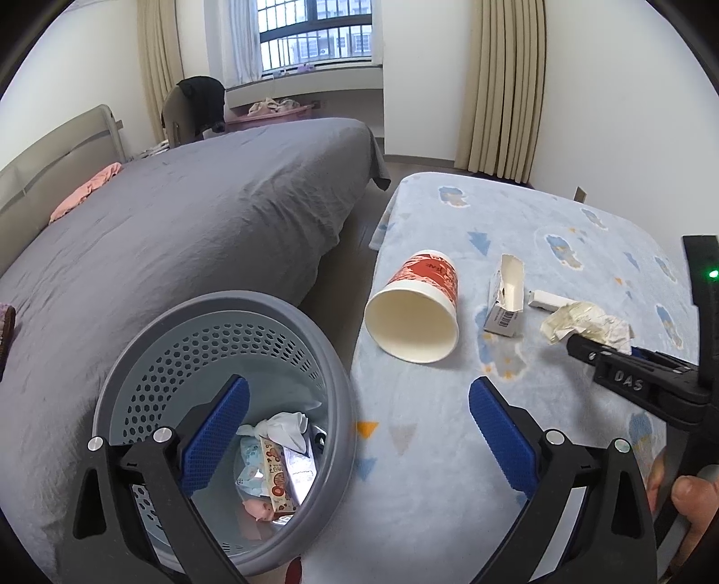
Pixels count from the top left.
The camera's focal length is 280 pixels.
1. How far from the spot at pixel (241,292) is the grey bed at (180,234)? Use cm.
about 21 cm
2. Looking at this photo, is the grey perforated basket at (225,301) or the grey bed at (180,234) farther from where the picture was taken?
the grey bed
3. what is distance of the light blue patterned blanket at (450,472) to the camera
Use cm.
about 16 cm
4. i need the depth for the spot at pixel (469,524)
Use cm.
about 13 cm
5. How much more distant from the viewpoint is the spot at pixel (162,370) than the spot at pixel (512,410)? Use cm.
about 18 cm
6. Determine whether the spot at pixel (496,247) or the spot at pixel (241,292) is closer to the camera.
the spot at pixel (241,292)
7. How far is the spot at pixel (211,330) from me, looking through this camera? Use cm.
about 28 cm
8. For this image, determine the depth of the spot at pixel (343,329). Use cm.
about 81 cm
